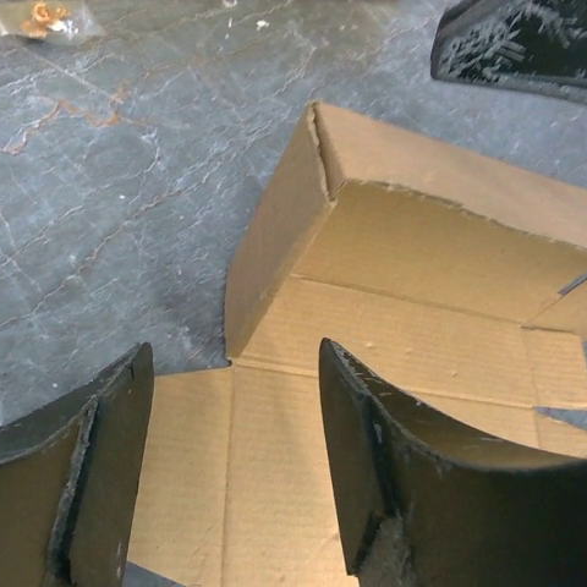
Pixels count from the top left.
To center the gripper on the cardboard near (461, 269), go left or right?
The cardboard near (461, 269) lies to the gripper's right.

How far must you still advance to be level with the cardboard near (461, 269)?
Ignoring sideways offset, the cardboard near (461, 269) is ahead of the fingertips along the gripper's axis by 2.9 inches.

